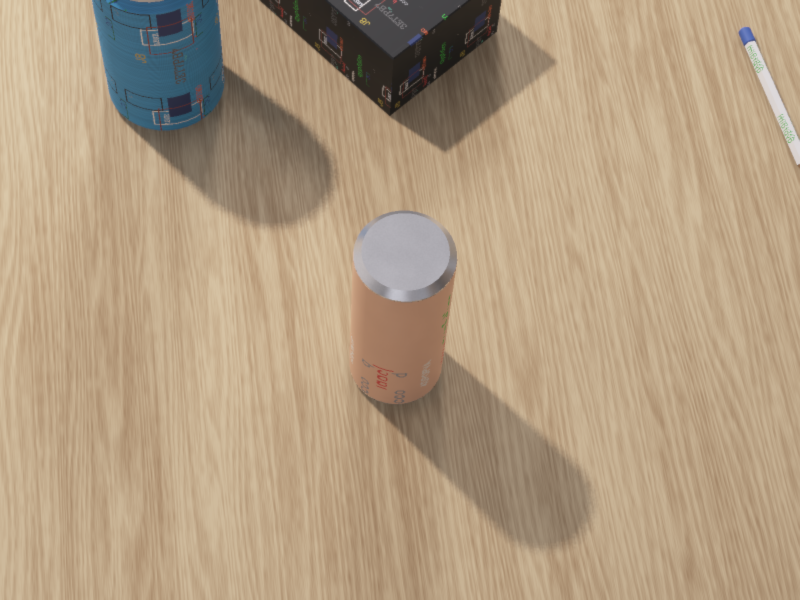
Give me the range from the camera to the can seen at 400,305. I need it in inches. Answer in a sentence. From the lens, the can seen at 400,305 is about 34.6 inches away.
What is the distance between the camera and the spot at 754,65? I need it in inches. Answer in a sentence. The spot at 754,65 sits 43.5 inches from the camera.
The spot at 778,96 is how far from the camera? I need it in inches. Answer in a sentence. In this image, the depth of the spot at 778,96 is roughly 43.0 inches.
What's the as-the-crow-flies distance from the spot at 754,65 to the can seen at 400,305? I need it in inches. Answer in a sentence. As the crow flies, the spot at 754,65 to the can seen at 400,305 is 13.9 inches.
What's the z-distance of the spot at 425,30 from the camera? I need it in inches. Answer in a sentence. The distance from the camera to the spot at 425,30 is 40.9 inches.
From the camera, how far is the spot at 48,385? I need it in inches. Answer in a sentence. Looking through the camera, the spot at 48,385 is about 38.9 inches away.
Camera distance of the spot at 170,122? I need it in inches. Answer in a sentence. Along the camera's viewing axis, the spot at 170,122 is 41.6 inches out.
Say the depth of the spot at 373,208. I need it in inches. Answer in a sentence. From where the picture was taken, the spot at 373,208 is about 41.4 inches away.
